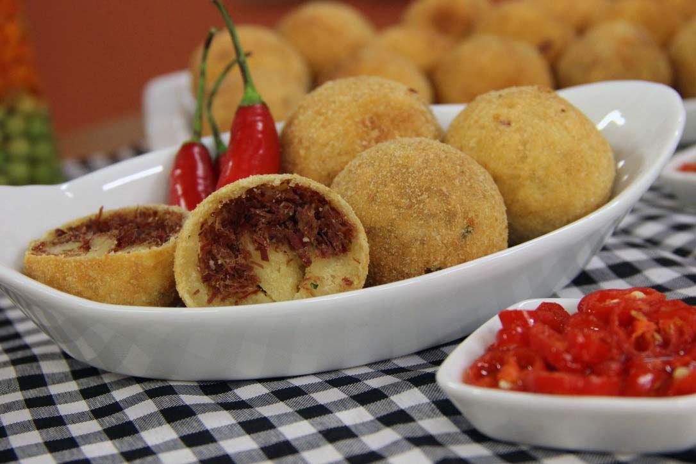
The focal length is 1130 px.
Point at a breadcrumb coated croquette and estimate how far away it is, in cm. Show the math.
Pixel: (422, 208)
Opposite edges: (334, 180), (507, 234)
Apparent size = √((507 − 334)² + (234 − 180)²) = 181 px
Physical size ≈ 5.1 cm
Distance from the camera = focal length × physical size ÷ apparent size = 1130 × 5.1 ÷ 181 = 31.8 cm
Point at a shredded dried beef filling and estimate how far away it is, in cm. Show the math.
Pixel: (264, 231)
Opposite edges: (198, 263), (334, 209)
Apparent size = √((334 − 198)² + (263 − 209)²) = 146 px
Physical size ≈ 4.0 cm
Distance from the camera = focal length × physical size ÷ apparent size = 1130 × 4.0 ÷ 146 = 31.0 cm
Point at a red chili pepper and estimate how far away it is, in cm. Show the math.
Pixel: (193, 156)
Opposite edges: (186, 209), (209, 31)
Apparent size = √((209 − 186)² + (209 − 31)²) = 179 px
Physical size ≈ 6.2 cm
Distance from the camera = focal length × physical size ÷ apparent size = 1130 × 6.2 ÷ 179 = 39.1 cm
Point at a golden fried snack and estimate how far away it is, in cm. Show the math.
Pixel: (270, 243)
Opposite edges: (175, 256), (363, 232)
Apparent size = √((363 − 175)² + (256 − 232)²) = 190 px
Physical size ≈ 5.1 cm
Distance from the camera = focal length × physical size ÷ apparent size = 1130 × 5.1 ÷ 190 = 30.3 cm
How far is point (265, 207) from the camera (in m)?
0.306
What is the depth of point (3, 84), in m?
0.506
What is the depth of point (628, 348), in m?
0.271
